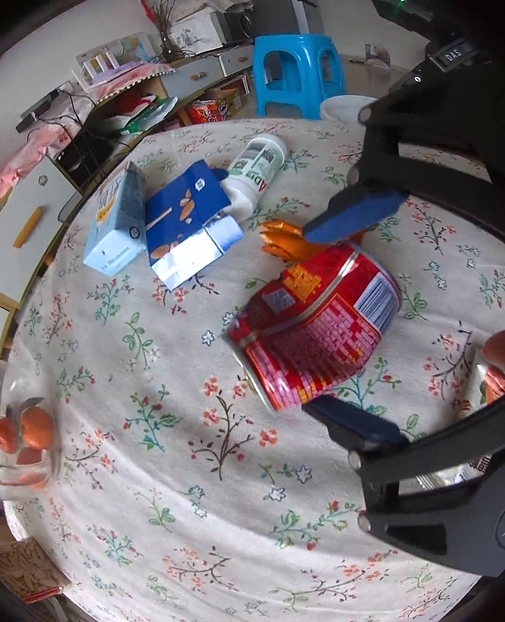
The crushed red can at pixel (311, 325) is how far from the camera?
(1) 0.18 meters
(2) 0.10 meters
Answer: (2)
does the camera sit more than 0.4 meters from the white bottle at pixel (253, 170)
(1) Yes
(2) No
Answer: (2)
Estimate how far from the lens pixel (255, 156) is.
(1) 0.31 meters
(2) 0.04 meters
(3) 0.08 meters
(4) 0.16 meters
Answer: (4)
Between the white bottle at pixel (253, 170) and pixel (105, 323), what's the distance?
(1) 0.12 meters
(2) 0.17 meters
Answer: (2)
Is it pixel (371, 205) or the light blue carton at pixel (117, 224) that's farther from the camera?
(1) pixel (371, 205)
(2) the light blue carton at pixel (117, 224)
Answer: (2)
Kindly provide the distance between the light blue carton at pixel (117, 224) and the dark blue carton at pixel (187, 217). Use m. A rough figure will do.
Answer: 0.05 meters
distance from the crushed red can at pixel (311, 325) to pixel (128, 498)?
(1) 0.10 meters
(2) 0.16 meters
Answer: (2)
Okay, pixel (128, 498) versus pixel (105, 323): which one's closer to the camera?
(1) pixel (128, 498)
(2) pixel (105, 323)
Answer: (1)
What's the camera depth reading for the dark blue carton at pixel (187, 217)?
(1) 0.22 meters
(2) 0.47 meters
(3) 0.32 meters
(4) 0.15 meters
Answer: (4)
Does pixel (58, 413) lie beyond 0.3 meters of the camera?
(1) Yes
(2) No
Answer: (2)
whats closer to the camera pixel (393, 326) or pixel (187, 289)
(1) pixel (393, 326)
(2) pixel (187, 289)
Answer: (1)
